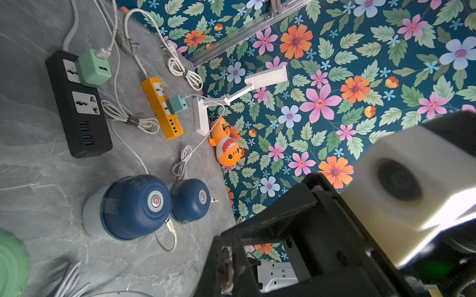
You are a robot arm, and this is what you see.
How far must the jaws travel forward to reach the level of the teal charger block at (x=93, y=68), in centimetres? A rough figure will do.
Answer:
22 centimetres
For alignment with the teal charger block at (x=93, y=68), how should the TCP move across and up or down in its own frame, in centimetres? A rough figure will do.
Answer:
Left by 21 centimetres, then up by 8 centimetres
